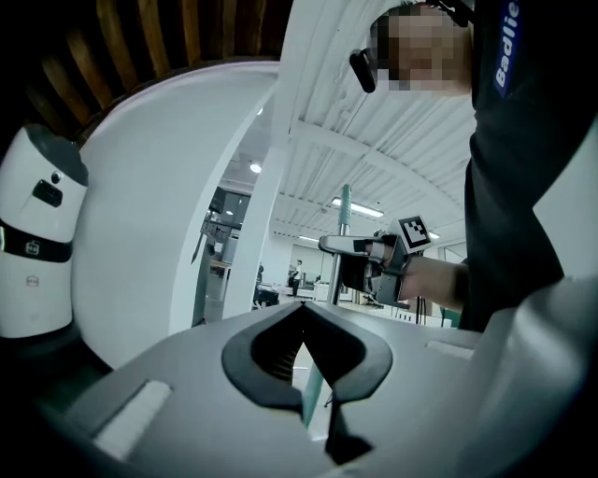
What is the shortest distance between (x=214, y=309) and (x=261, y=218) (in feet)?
6.714

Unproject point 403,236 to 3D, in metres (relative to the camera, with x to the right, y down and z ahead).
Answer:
(0.159, 0.005, 0.193)

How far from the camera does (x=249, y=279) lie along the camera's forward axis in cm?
123.6

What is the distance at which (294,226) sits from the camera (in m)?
4.723

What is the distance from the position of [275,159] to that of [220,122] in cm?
107.5

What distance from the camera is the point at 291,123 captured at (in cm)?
132.4

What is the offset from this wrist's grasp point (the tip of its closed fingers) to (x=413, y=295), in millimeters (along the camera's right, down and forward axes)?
(178, 51, 77)

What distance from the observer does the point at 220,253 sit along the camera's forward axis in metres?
6.172

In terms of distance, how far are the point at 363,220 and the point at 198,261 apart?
12.826ft

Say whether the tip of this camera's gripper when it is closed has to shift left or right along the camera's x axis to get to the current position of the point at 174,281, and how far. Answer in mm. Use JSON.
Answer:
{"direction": "left", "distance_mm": 479}

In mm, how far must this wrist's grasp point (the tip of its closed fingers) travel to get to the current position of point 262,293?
1853

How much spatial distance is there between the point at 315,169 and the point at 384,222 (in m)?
2.747

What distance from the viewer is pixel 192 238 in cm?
49.6

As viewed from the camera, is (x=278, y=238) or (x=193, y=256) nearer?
(x=193, y=256)

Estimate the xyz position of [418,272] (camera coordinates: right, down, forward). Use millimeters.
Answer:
(187, 63, 185)

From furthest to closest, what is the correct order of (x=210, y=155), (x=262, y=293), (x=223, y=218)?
(x=223, y=218) → (x=262, y=293) → (x=210, y=155)

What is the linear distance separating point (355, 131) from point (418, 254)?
1923mm

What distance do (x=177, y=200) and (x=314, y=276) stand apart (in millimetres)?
5364

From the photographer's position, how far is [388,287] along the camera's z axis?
0.195 m

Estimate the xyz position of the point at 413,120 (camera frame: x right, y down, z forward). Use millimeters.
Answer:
(1295, -1310, 1104)

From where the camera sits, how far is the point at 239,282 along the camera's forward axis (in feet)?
3.964

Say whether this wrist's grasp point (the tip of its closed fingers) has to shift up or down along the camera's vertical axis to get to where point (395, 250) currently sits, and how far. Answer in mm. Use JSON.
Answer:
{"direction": "up", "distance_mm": 27}

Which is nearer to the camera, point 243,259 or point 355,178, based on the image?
point 243,259

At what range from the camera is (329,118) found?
139.3 centimetres

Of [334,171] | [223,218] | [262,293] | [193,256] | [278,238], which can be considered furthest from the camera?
[223,218]

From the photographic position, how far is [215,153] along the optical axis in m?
0.553

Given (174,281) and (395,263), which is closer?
(395,263)
